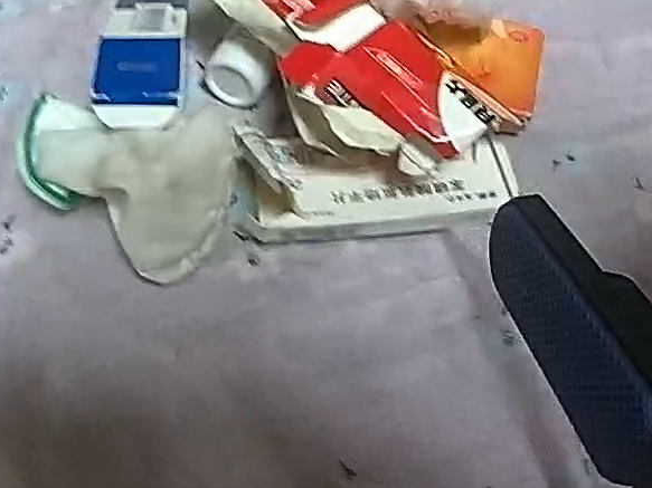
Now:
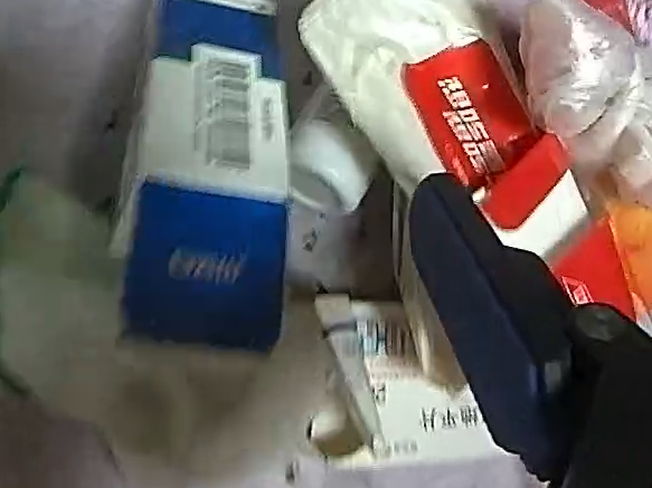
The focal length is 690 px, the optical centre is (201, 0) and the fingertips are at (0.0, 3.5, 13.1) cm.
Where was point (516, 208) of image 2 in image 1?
[318, 23]
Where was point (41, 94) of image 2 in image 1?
[67, 73]
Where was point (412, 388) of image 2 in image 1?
[321, 180]
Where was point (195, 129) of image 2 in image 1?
[129, 35]
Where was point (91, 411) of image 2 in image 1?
[96, 199]
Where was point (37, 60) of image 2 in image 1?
[62, 59]
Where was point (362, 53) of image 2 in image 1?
out of view
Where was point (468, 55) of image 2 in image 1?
out of view
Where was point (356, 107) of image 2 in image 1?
[226, 6]
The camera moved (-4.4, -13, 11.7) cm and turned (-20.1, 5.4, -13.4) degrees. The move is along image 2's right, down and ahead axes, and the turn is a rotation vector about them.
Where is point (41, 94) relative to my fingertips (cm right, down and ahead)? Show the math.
Same point in image 1: (67, 73)
Lens distortion: small
Corrected for the turn = (67, 73) rotated by (20.1, -5.4, 13.4) degrees = (8, -216)
Shift in y = -216 − 94 = -310 px
Pixels from centre = -216 − 0 = -216 px
Depth = (focal length × move down − pixels from centre × move ahead) / shift = (690 × (-13) − (-216) × 11.7) / (-310) = (-8970 − (-2527.2)) / (-310) = -6442.8 / (-310) = 20.8 cm
Right of the camera = (x − centre x) × depth / focal length = (41 − 201) × 20.8 / 690 = -4.8 cm
Down from the camera = (y − centre y) × depth / focal length = (94 − 0) × 20.8 / 690 = 2.8 cm
From the fingertips = (right, down, depth) − fingertips = (-4.8, 2.8, 20.8) − (0.0, 3.5, 13.1) = (-4.8, -0.7, 7.7) cm
Would closing now pinch that exact spot? no
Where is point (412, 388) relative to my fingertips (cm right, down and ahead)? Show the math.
Same point in image 1: (321, 180)
Lens distortion: too large to triangulate
Estimated depth ≈ 17.0 cm
Right of the camera ≈ 6.1 cm
Down from the camera ≈ 11.2 cm
From the fingertips = (right, down, depth) − fingertips = (6.1, 11.2, 17.0) − (0.0, 3.5, 13.1) = (6.1, 7.7, 3.9) cm
Would closing now pinch that exact spot? no
